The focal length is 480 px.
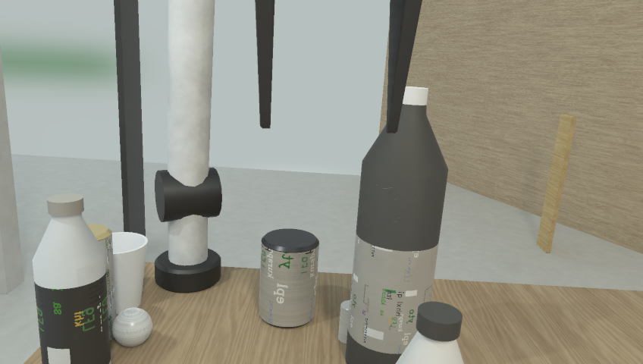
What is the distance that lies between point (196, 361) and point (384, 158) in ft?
1.002

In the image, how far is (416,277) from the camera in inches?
18.92

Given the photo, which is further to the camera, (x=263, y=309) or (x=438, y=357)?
(x=263, y=309)

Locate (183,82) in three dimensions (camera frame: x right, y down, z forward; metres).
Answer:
(-0.174, -0.126, 0.603)

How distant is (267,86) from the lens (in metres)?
0.296

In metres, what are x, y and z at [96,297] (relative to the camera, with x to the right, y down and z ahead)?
(-0.216, 0.111, 0.460)

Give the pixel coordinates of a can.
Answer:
[288,277]

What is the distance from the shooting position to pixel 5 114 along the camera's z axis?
2157 millimetres

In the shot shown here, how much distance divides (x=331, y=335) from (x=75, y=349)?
0.939ft

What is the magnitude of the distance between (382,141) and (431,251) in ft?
0.401

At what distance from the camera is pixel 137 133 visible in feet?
8.978

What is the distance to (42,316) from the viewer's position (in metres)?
0.447

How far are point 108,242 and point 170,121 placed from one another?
18.1 centimetres

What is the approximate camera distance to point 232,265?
271.5 cm

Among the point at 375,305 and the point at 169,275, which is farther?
the point at 169,275

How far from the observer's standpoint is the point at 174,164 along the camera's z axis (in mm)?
644

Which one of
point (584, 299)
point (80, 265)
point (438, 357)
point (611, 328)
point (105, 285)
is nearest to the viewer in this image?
point (438, 357)

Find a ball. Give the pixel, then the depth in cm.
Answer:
[132, 327], 53.0 cm

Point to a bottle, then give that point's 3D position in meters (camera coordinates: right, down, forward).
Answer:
(71, 287), at (-0.230, 0.097, 0.439)

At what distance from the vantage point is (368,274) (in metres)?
0.490
